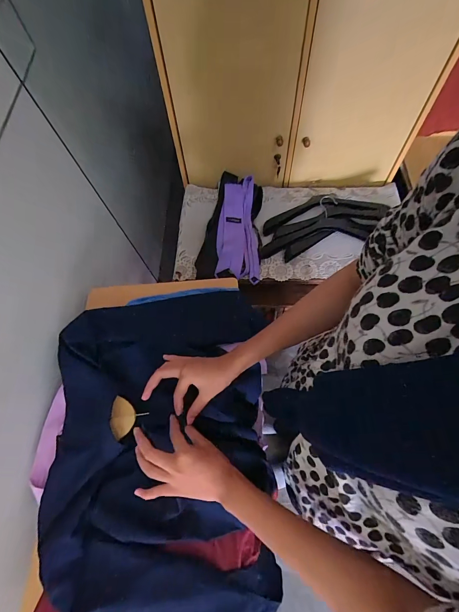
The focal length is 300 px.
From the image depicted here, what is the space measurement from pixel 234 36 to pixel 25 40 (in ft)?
1.398

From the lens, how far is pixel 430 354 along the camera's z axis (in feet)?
0.684

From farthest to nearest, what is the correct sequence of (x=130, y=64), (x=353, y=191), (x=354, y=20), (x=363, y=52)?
(x=353, y=191) → (x=130, y=64) → (x=363, y=52) → (x=354, y=20)

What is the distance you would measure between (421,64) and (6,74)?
3.386 feet

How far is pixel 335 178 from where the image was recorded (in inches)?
41.20

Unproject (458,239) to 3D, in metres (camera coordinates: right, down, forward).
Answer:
(0.156, -0.045, 0.205)

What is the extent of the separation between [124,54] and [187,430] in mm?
964

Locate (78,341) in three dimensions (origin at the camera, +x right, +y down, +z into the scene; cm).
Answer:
(-33.1, 7.7, 65.7)

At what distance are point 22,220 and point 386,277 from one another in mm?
1160

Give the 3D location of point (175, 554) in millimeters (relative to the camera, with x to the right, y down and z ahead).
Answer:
(-94, 429, 517)

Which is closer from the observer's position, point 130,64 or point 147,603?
point 147,603

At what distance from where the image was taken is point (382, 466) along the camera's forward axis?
0.666 ft

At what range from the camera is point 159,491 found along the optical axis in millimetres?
413

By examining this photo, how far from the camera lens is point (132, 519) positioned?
51.8cm

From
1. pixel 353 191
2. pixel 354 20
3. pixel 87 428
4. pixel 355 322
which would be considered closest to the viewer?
pixel 355 322

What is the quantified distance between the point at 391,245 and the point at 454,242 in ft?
0.365

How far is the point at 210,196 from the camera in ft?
3.360

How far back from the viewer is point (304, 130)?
88.3 cm

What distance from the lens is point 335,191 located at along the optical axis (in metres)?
1.009

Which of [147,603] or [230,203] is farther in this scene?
[230,203]

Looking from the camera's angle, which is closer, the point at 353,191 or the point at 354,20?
the point at 354,20

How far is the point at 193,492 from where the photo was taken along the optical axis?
406 millimetres

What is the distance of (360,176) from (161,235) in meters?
0.763
